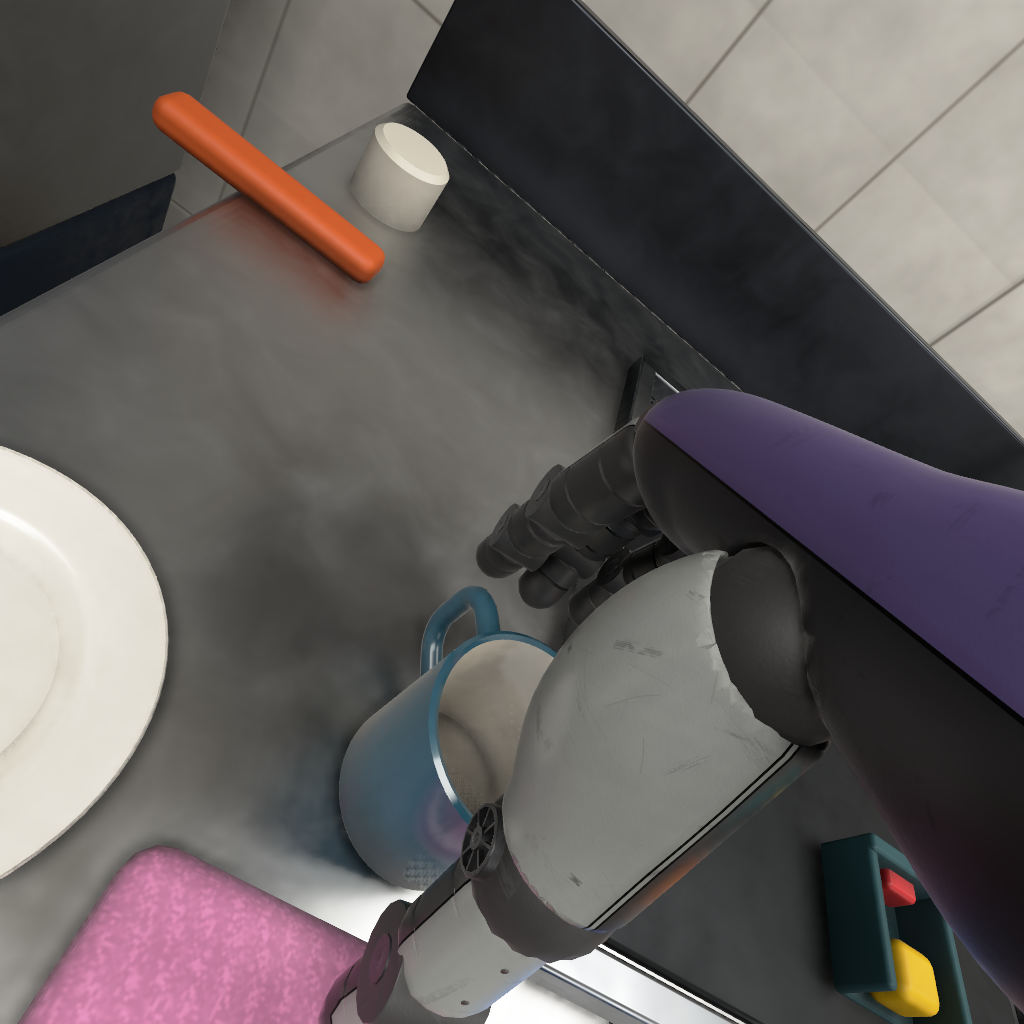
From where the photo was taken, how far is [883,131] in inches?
39.33

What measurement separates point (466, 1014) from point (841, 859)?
0.378 metres

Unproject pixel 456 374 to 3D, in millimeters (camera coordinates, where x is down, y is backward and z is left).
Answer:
(-107, -518, 43)

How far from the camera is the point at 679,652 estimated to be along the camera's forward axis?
124mm

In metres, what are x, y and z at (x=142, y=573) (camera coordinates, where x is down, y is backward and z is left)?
(0.026, -0.283, 0.157)

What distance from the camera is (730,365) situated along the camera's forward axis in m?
0.836

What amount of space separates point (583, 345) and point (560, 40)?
303 mm

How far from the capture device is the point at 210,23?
79.7 centimetres

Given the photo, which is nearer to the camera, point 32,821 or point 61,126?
point 32,821

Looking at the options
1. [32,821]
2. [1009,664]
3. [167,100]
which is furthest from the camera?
[167,100]

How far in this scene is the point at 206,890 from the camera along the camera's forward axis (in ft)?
0.755

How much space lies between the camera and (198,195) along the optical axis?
134.1 centimetres

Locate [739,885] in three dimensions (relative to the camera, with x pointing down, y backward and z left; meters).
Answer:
(0.227, -0.403, -0.138)

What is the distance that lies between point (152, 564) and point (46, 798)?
0.354ft

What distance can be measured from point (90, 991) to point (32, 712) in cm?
9.8

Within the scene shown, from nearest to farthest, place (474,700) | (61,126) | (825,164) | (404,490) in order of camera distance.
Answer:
(474,700) < (404,490) < (61,126) < (825,164)

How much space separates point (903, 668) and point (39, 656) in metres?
0.290

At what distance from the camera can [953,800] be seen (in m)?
0.083

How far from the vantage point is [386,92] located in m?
1.133

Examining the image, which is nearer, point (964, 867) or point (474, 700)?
point (964, 867)

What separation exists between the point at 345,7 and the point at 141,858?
1260 mm

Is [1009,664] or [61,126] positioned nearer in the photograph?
[1009,664]

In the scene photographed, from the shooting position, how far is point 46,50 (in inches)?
23.83
